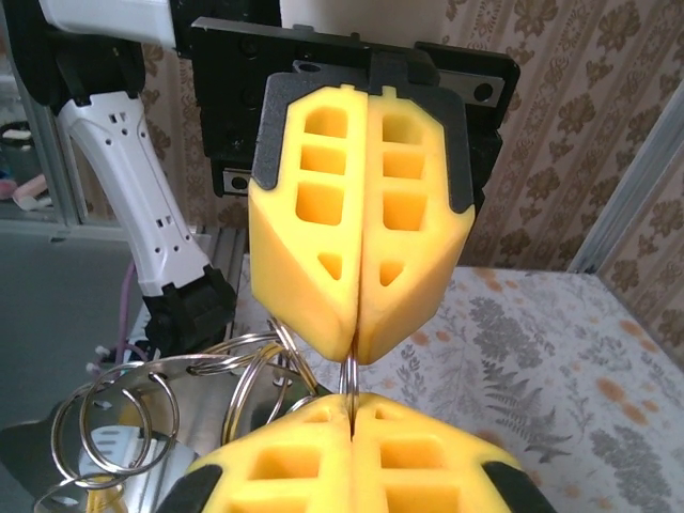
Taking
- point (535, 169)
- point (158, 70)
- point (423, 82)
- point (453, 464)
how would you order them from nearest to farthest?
point (453, 464), point (423, 82), point (158, 70), point (535, 169)

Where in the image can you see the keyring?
[257,363]

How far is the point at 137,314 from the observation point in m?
0.58

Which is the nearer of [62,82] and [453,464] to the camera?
[453,464]

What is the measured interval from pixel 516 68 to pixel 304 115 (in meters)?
0.08

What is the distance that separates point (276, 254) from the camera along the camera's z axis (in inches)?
3.51

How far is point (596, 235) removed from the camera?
0.87m

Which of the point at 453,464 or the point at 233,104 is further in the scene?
the point at 233,104

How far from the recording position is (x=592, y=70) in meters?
0.67

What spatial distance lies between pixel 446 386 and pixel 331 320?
532 mm

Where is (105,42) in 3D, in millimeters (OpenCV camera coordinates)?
(-201, -179, 345)

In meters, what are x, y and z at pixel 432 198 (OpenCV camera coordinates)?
(0.020, -0.013, 0.094)

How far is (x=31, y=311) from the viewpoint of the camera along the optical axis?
556 mm

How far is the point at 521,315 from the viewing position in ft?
2.33

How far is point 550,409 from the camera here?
0.56 meters

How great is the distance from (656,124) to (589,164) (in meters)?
0.12

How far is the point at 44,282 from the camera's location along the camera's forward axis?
599mm

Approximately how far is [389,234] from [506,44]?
676mm
